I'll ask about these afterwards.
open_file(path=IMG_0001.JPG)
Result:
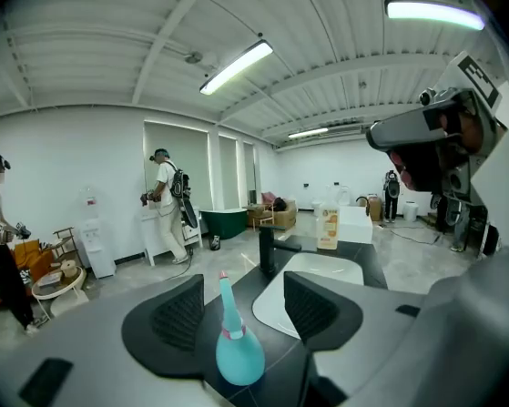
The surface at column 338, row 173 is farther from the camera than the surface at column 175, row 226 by 7.7 feet.
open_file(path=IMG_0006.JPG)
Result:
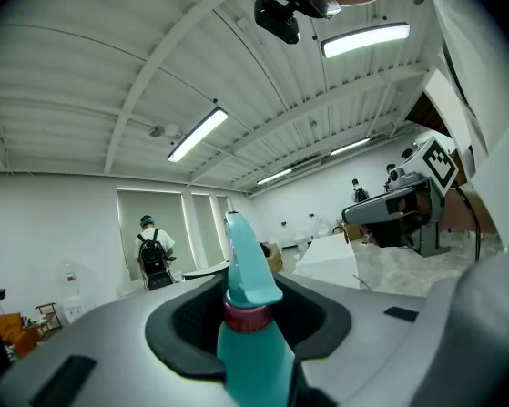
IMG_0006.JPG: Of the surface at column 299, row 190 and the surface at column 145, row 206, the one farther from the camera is the surface at column 299, row 190.
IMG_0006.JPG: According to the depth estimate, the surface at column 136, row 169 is 6.7 feet from the camera.
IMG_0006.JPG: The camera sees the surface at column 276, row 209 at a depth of 17.6 feet.
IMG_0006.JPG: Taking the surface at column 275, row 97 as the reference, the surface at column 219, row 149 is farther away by 1.8 feet.
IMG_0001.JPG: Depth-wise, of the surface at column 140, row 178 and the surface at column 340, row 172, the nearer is the surface at column 140, row 178.
